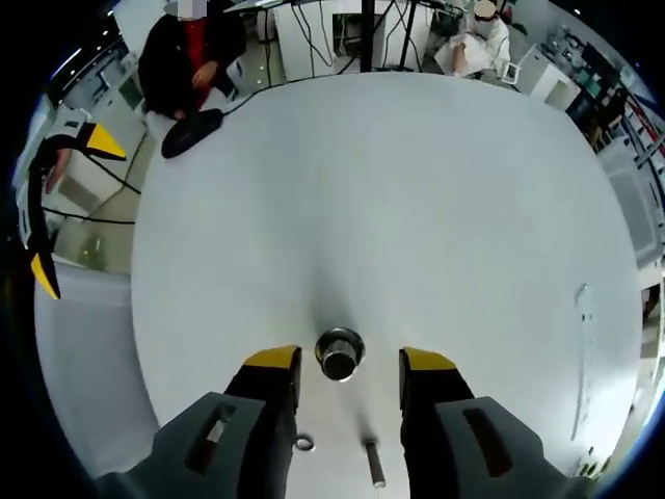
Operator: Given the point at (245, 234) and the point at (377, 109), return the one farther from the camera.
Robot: the point at (377, 109)
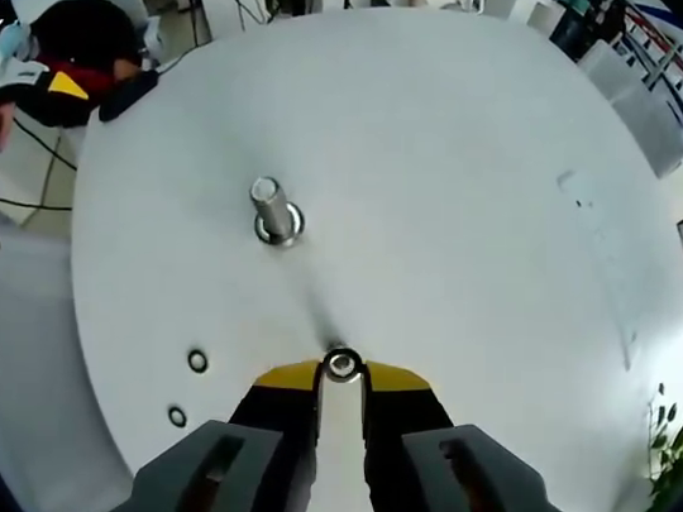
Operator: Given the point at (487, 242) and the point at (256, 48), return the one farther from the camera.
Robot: the point at (256, 48)
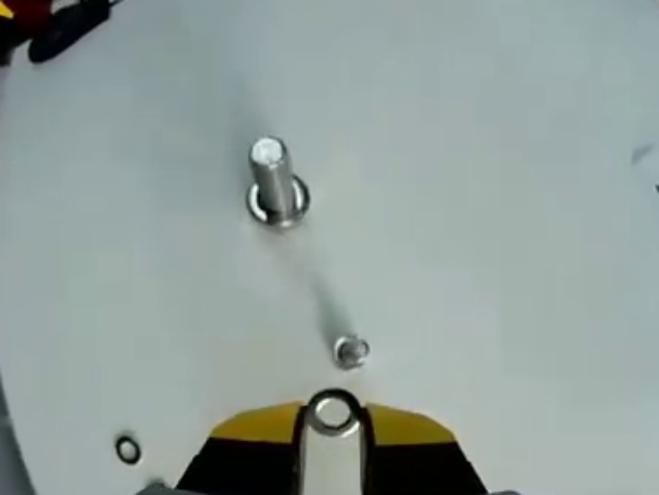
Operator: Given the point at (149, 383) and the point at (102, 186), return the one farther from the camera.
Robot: the point at (102, 186)
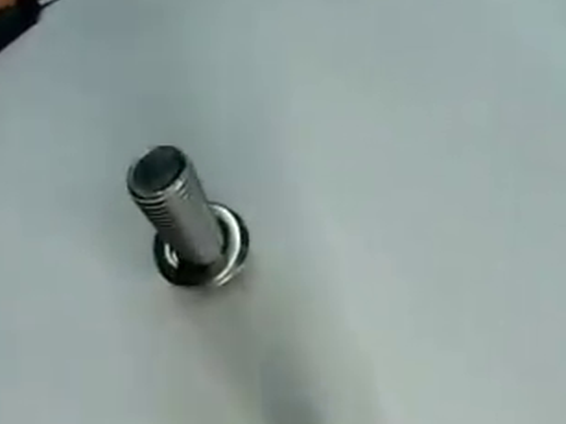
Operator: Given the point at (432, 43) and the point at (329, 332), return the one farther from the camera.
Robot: the point at (432, 43)
